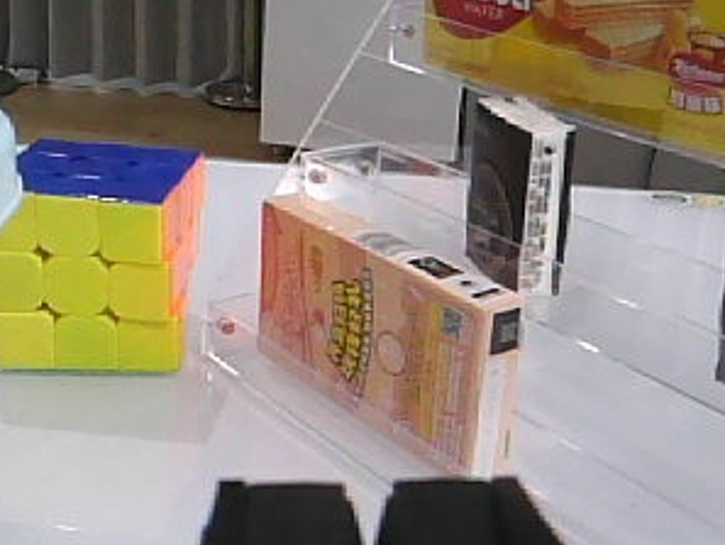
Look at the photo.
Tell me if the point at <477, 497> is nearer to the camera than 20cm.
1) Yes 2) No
1
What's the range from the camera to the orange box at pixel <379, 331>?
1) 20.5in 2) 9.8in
1
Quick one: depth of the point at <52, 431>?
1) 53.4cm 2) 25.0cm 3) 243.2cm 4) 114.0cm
1
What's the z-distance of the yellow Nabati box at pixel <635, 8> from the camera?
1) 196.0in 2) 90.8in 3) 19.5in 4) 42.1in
3
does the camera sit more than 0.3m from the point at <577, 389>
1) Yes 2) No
1
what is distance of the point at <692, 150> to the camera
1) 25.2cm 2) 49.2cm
2
